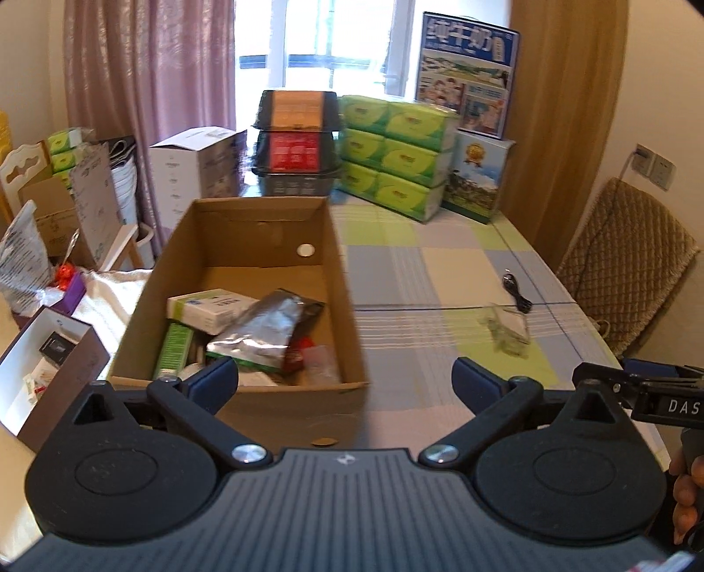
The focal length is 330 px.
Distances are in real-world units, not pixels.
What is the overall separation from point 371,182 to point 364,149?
3.17 inches

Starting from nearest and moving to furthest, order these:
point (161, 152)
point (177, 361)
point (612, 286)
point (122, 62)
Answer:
point (177, 361)
point (161, 152)
point (612, 286)
point (122, 62)

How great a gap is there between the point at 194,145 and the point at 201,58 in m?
1.119

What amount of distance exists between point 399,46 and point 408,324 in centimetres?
158.8

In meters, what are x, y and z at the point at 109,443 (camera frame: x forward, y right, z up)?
(0.052, -0.053, -0.036)

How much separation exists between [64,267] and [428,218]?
3.642ft

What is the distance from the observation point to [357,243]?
2.066 feet

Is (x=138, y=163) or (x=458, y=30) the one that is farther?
(x=138, y=163)

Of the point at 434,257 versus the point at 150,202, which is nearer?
the point at 434,257

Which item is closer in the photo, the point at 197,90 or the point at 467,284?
the point at 467,284

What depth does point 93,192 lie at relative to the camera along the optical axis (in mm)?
943

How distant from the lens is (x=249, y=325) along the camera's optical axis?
35.6 centimetres

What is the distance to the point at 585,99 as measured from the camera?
697mm

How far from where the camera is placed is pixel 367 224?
0.696m

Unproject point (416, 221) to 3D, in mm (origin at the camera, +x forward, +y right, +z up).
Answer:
(722, 162, 130)

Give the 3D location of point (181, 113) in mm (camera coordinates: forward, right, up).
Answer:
(1340, -821, 833)

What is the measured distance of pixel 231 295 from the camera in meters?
0.441

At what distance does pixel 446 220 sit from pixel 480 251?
0.430 ft

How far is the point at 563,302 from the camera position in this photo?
0.537 m

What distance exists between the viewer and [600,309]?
0.811 m

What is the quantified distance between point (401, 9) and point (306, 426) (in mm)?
1831

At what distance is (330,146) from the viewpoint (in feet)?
2.194

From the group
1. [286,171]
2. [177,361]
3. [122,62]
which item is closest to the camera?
[177,361]
